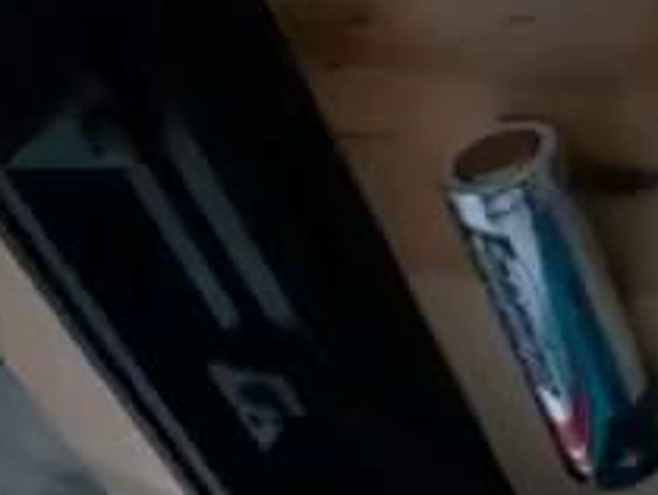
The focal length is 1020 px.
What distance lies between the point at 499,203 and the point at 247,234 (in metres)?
0.04

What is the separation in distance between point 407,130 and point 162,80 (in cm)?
3.1

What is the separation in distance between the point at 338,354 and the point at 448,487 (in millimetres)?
58

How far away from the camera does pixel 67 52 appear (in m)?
0.12

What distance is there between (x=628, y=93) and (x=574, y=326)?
0.094ft

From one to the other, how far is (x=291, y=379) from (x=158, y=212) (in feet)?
0.10

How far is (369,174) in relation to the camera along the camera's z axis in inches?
5.30

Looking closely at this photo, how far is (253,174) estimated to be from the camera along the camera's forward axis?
133 mm

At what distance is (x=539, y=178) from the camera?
11.3 centimetres

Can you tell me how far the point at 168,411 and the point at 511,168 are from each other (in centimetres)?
8.2

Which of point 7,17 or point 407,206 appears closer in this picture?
point 7,17

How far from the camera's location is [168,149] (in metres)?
0.13

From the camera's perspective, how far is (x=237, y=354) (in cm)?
15.3

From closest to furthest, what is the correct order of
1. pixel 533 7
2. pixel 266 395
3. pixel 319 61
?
pixel 533 7 < pixel 319 61 < pixel 266 395

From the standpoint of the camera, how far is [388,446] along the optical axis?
0.316 ft

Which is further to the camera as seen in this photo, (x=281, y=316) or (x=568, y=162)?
(x=281, y=316)

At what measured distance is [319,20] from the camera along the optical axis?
0.399ft

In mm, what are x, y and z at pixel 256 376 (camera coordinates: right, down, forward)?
(-11, 20, 154)

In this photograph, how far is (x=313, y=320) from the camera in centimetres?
14.1

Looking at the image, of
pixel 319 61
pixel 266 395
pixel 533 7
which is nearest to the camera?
pixel 533 7

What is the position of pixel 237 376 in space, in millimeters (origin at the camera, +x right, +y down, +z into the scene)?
(-14, 20, 156)

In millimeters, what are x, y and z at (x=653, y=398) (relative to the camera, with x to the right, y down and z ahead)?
(40, 19, 130)
